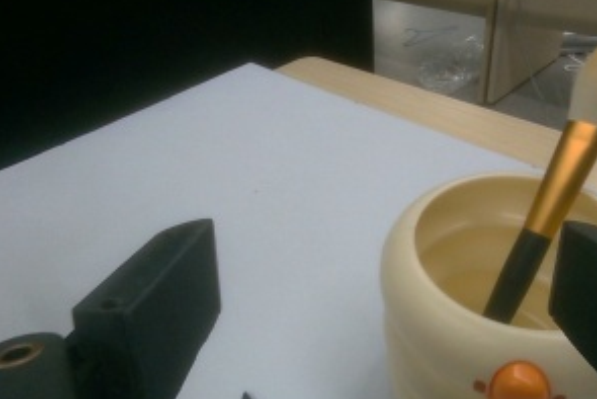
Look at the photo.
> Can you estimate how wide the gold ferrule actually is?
approximately 1.4 centimeters
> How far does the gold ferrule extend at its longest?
approximately 4.4 centimeters
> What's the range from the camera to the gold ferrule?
approximately 16.3 centimeters
